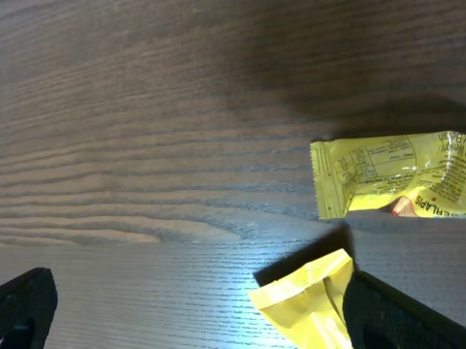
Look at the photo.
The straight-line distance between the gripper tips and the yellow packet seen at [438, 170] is 0.13 m.
